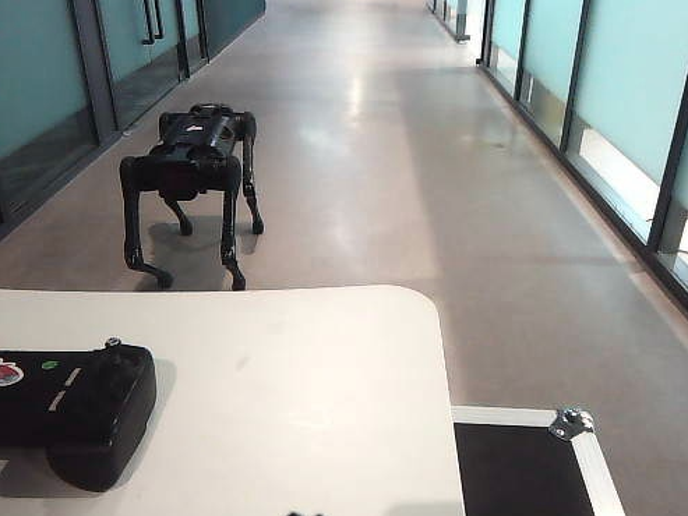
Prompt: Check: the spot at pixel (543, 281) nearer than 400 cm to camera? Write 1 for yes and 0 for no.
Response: 1

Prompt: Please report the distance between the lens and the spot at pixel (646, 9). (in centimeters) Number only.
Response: 225.7

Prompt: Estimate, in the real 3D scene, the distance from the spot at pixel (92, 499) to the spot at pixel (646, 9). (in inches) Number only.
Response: 97.1

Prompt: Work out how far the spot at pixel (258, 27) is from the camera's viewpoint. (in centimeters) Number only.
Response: 655.5

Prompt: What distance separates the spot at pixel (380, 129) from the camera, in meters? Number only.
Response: 3.683

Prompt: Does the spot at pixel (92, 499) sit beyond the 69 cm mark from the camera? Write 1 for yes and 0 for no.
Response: 0

